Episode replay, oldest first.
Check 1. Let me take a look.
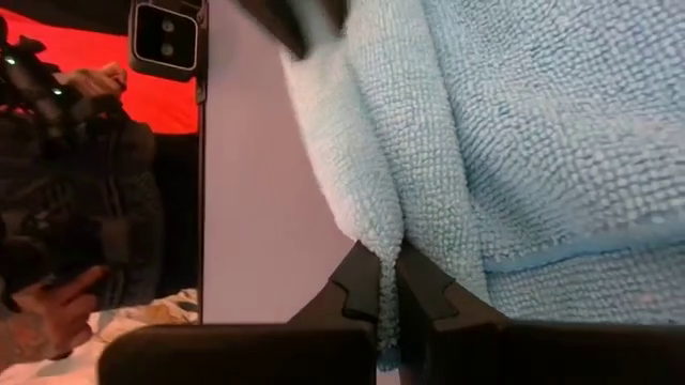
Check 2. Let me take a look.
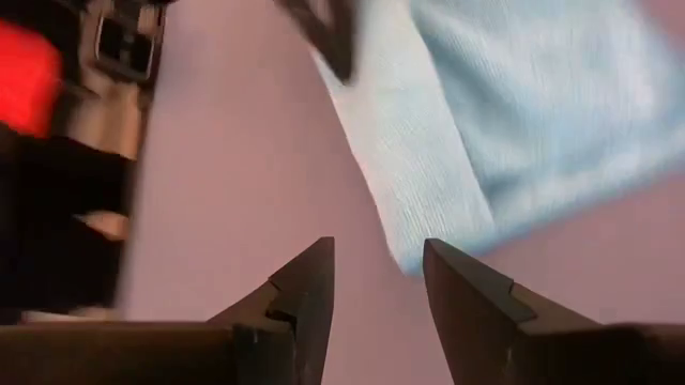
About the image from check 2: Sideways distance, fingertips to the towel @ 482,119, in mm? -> Right 65 mm.
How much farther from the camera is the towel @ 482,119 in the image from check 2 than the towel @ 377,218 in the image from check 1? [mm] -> 95 mm.
